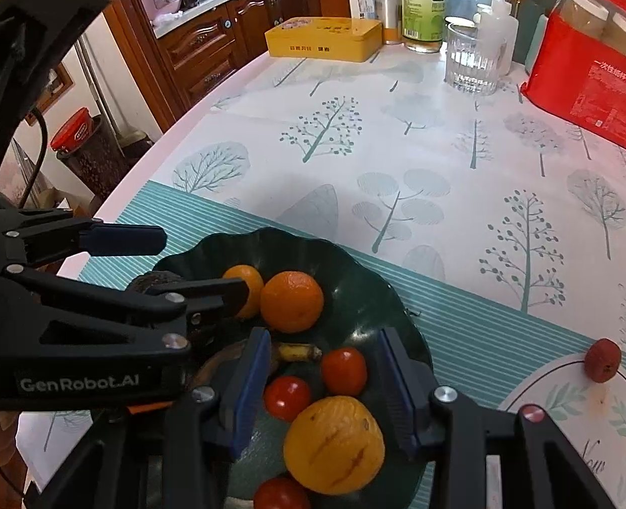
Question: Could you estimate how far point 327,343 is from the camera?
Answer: 7.6 inches

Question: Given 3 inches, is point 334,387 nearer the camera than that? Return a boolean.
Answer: False

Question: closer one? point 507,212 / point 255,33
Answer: Point 507,212

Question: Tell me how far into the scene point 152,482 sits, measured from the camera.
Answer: 5.8 inches

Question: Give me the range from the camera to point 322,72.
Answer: 15.6 inches

